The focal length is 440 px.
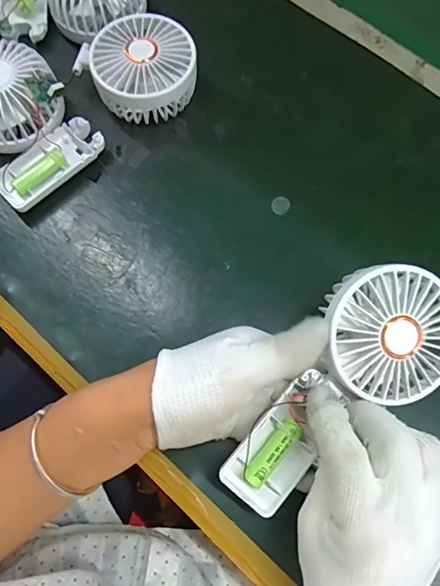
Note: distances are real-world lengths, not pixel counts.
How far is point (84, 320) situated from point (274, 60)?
29.8cm

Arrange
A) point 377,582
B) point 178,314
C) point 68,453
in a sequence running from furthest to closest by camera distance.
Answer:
point 178,314, point 68,453, point 377,582

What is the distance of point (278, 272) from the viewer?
360 mm

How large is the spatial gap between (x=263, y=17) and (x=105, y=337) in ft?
1.128

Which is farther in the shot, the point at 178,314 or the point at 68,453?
the point at 178,314

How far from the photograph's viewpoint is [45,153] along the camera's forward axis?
37.5 cm

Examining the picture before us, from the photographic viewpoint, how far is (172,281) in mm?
354

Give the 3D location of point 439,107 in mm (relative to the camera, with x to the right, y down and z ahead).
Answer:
(195, -164, 401)

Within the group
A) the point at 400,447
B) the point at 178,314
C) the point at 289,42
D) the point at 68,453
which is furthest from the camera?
the point at 289,42

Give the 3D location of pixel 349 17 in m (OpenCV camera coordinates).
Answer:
(0.127, -0.269, 0.445)

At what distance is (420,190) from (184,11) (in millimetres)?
285

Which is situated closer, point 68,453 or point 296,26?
point 68,453

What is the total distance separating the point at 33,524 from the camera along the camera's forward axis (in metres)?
0.291

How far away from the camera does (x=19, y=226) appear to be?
1.197 ft

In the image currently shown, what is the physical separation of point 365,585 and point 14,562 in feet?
0.834

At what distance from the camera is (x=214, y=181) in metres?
0.382

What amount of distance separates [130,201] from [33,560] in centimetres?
29.0

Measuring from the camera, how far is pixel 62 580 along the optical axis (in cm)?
29.3

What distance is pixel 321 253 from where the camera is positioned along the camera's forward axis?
367mm

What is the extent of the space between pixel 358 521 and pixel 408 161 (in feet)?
0.976

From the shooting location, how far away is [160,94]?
36.6 centimetres

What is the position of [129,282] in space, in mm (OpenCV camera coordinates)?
(-73, -8, 354)

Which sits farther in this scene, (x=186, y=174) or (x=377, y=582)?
(x=186, y=174)
